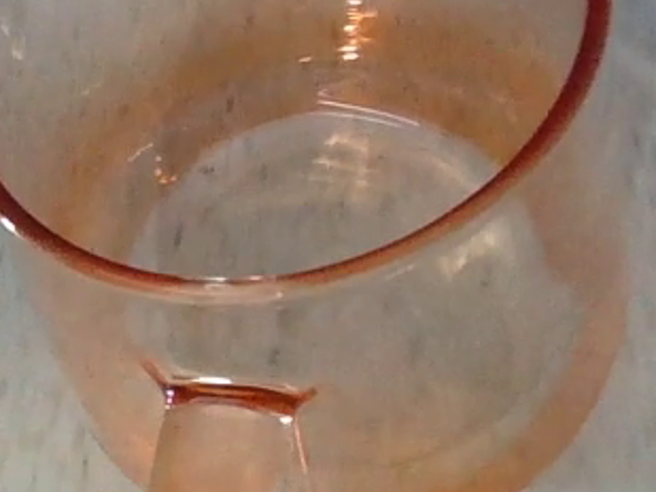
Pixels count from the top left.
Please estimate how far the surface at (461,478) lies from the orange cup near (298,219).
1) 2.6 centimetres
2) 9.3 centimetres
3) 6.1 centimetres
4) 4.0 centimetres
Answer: 3
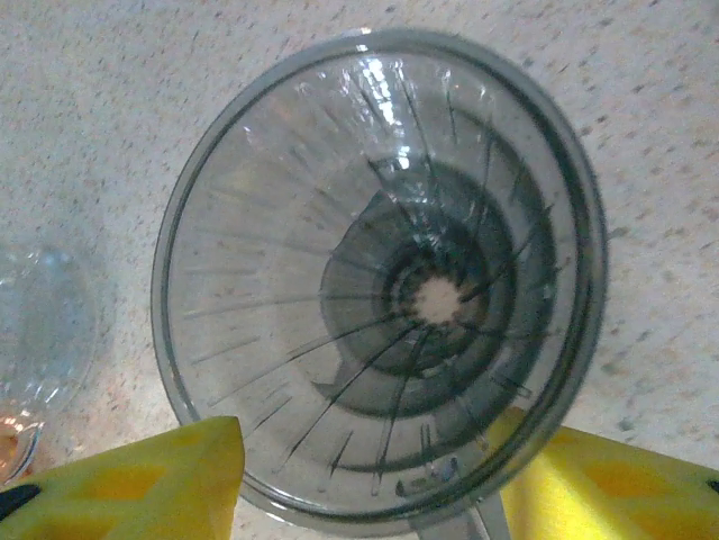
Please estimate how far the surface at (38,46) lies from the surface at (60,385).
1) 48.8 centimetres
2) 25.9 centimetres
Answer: 2
